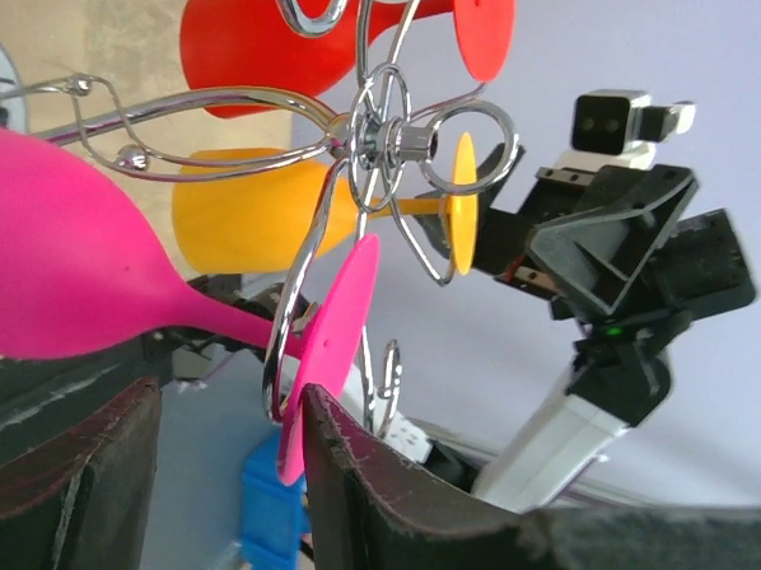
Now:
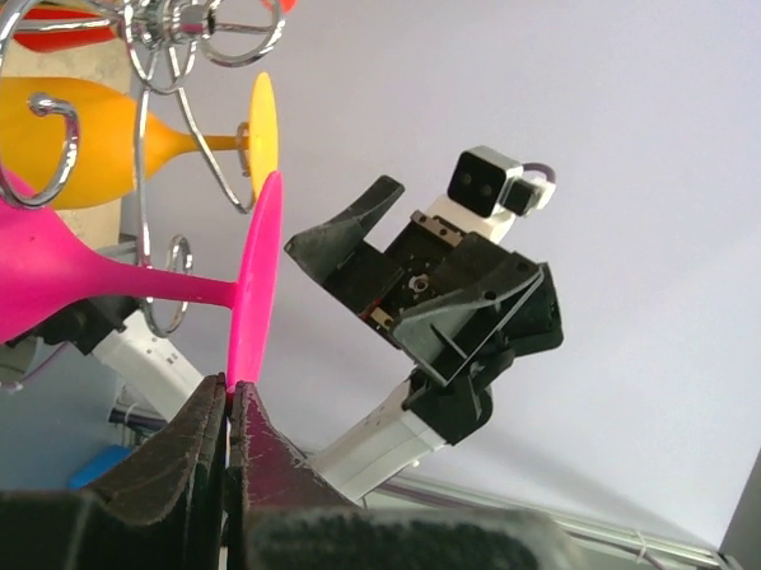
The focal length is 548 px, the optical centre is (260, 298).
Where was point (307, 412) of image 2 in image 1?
[478, 409]
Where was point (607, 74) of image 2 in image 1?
out of view
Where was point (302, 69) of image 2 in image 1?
hidden
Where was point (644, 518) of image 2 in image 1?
out of view
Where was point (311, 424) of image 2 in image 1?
[482, 420]
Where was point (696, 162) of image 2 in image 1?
out of view
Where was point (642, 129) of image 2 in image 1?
out of view
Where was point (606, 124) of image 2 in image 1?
out of view
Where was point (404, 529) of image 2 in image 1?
on the gripper
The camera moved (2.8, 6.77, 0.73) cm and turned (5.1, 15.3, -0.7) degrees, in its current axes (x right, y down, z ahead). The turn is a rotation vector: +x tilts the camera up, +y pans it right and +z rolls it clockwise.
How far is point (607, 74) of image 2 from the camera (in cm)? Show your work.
Match in image 1: out of view, so can't triangulate
Estimated depth ≈ 67.1 cm
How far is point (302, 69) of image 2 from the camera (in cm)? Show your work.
Match in image 1: hidden, so can't triangulate
Estimated depth ≈ 77.4 cm
